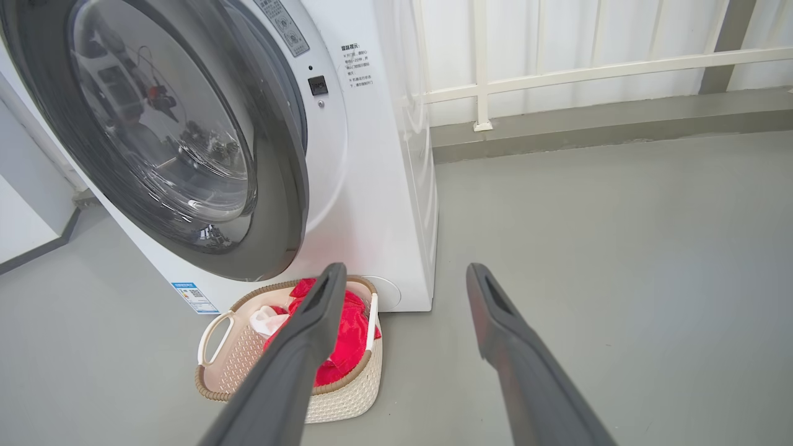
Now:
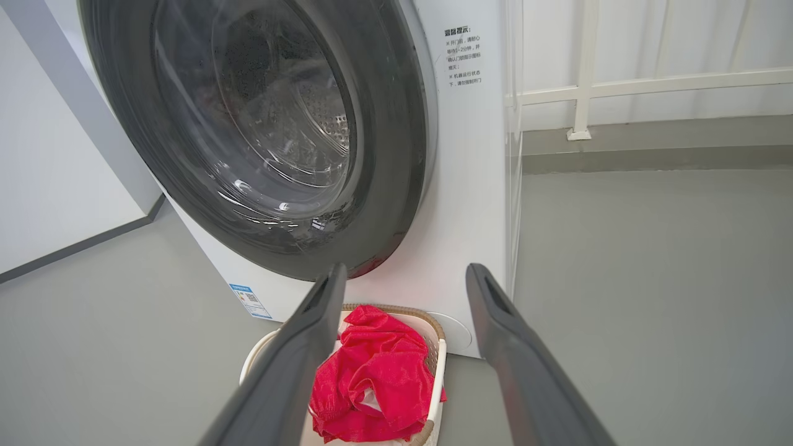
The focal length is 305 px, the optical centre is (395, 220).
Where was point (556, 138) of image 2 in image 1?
[464, 130]
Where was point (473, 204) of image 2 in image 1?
[382, 178]
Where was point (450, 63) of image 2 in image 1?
[348, 70]
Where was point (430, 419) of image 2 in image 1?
[367, 349]
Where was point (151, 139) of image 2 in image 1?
[83, 146]
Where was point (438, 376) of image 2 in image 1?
[371, 318]
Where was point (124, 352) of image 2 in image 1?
[63, 372]
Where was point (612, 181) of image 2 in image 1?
[511, 162]
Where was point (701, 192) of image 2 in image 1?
[576, 164]
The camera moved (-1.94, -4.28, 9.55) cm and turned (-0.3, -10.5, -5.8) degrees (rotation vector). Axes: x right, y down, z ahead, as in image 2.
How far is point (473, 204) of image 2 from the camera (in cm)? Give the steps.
Same point in image 1: (382, 178)
Lens distortion: small
Corrected for the turn = (382, 178) rotated by (0.3, 10.5, 5.8) degrees = (443, 178)
Shift in x = 443 - 473 = -30 px
Pixels from centre = 443 - 395 = 48 px
Depth = (focal length * move right - pixels from centre * move ahead) / shift = (305 * (-1.94) - 48 * 9.55) / (-30) = (-591.7 - 458.4) / (-30) = -1050.1 / (-30) = 35.0 cm
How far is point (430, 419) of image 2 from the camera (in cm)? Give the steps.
Same point in image 1: (367, 349)
Lens distortion: small
Corrected for the turn = (367, 349) rotated by (0.3, 10.5, 5.8) degrees = (410, 346)
Shift in y = 346 - 419 = -73 px
Pixels from centre = 346 - 220 = 126 px
Depth = (focal length * move down - pixels from centre * move ahead) / shift = (305 * (-4.28) - 126 * 9.55) / (-73) = (-1305.4 - 1203.3) / (-73) = -2508.7 / (-73) = 34.4 cm
